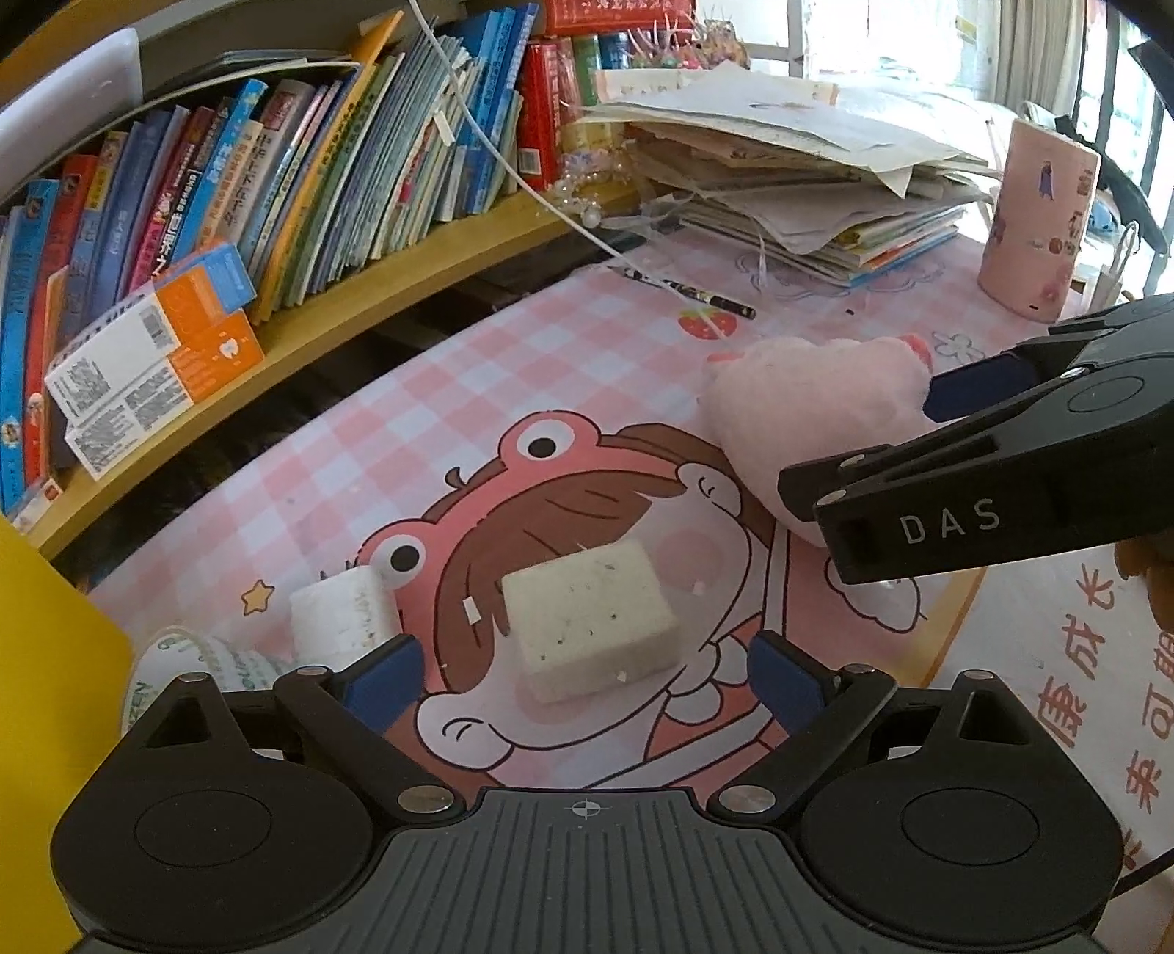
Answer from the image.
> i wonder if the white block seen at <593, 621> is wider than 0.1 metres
Nope
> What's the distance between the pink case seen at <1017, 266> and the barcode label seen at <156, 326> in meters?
0.609 metres
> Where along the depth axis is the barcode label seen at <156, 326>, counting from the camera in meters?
0.233 metres
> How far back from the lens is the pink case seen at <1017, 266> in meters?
0.308 metres
